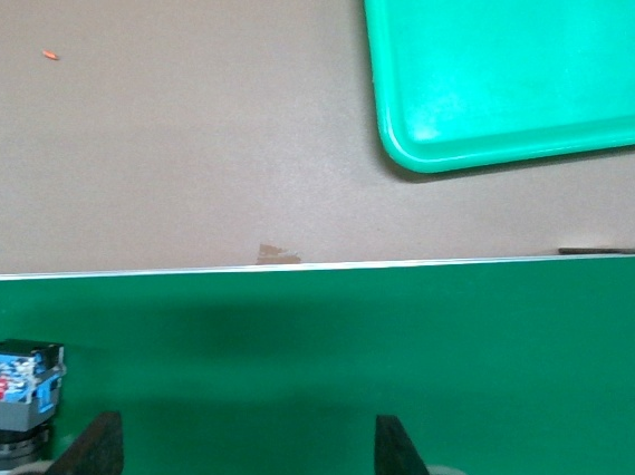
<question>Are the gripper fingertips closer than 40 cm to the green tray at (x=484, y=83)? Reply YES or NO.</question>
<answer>YES</answer>
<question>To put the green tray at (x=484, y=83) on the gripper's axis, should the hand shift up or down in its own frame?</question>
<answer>up</answer>
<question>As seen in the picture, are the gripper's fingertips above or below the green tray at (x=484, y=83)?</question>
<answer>below</answer>
